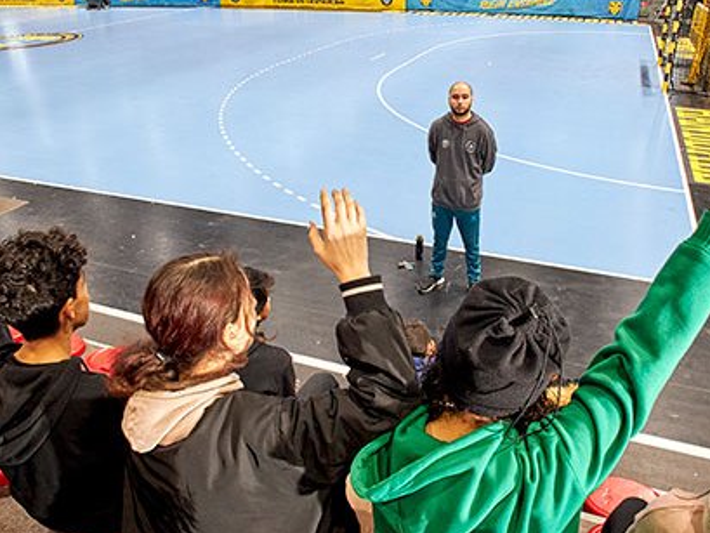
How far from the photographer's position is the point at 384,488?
1343 mm

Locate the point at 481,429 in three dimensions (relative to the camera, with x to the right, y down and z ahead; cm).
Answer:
(28, 36, 136)

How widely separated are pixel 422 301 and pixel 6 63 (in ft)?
48.1

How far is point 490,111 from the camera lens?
10451 millimetres

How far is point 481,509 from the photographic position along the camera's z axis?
4.28 ft

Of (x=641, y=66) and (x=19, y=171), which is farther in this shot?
(x=641, y=66)

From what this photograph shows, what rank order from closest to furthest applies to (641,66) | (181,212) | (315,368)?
(315,368) → (181,212) → (641,66)

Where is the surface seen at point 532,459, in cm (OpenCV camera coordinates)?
(40, 43, 137)

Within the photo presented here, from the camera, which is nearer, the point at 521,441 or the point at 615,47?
the point at 521,441

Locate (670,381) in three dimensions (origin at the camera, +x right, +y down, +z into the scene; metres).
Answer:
(2.26, 0.81, 4.32)

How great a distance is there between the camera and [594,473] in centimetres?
146

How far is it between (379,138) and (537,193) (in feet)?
9.57

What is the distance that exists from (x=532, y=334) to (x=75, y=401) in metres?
1.49

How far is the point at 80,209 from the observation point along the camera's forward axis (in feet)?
24.3

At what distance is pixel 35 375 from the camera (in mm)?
1968

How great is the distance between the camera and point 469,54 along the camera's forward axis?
1517 centimetres

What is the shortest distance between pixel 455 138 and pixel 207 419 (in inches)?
156

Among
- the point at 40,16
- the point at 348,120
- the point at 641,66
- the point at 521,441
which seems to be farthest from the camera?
the point at 40,16

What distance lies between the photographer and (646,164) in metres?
8.21

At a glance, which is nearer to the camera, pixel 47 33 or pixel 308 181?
pixel 308 181

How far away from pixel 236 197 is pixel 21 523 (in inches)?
212

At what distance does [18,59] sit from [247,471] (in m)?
17.4

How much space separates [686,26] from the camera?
646 inches
